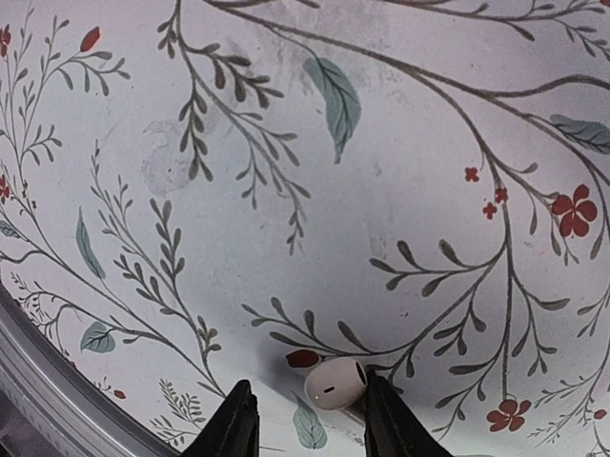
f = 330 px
Q1. How much is the distance from the spot at [328, 81] to the spot at [387, 95]? (Unit: centimetres)
A1. Straight line: 1.5 cm.

Q2. Hey, which is nearer the camera, the spot at [132, 230] or the spot at [387, 95]?
A2. The spot at [387, 95] is nearer.

Q3. Could you work out the distance between the spot at [461, 212] and the spot at [170, 150]? (Unit: centimetres)
A3. They're about 8.2 cm apart.

Q4. How far is the spot at [170, 150] from me, looking through this camera? (Unit: centimetres)
A4. Maybe 8.8 cm.

Q5. i need the depth for the spot at [461, 212]
(Unit: centimetres)
A5. 7.5 cm from the camera.

